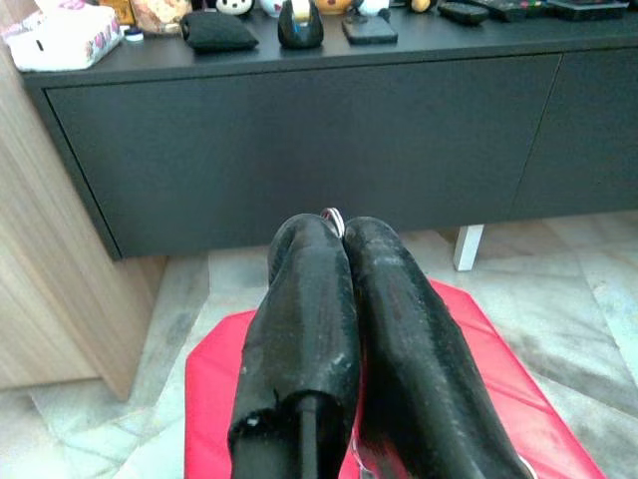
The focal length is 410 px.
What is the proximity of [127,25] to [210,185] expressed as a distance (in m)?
0.36

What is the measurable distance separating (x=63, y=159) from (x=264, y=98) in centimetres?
32.6

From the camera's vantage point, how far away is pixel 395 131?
655mm

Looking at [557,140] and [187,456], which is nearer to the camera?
[187,456]

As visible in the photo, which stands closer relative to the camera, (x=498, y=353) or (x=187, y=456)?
(x=187, y=456)

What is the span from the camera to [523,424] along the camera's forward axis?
0.910 feet

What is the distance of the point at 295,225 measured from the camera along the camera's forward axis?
8.6 centimetres

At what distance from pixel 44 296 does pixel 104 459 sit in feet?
1.08

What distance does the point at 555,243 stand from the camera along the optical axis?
1060mm

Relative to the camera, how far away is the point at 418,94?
0.62m

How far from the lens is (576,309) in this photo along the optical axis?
896 mm

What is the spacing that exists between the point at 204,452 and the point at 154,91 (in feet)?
1.62

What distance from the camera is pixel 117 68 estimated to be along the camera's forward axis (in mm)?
557

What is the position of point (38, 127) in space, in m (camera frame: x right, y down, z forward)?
(-0.406, -0.154, 0.581)

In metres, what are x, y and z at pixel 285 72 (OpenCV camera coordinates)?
(-0.047, -0.234, 0.581)

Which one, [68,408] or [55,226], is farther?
[68,408]

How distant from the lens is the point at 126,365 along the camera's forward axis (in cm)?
77.3

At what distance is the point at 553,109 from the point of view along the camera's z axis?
26.01 inches

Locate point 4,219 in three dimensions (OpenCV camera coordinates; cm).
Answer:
(-38.7, -1.8, 49.4)

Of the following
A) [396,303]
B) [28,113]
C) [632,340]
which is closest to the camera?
[396,303]

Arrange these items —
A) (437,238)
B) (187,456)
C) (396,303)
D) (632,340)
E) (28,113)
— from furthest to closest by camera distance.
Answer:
(437,238)
(632,340)
(28,113)
(187,456)
(396,303)

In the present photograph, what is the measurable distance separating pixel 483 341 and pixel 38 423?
0.82 metres

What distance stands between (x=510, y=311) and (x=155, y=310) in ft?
2.68
